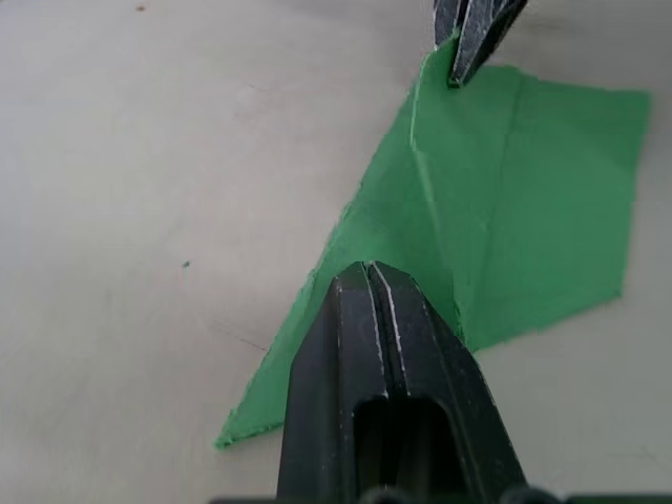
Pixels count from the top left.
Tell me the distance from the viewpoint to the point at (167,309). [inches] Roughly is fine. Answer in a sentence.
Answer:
The depth of the point at (167,309) is 4 inches.
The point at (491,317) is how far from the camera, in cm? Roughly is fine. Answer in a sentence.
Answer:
From where the picture was taken, the point at (491,317) is about 10 centimetres away.
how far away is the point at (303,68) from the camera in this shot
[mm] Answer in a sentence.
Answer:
The z-distance from the camera to the point at (303,68) is 142 millimetres.
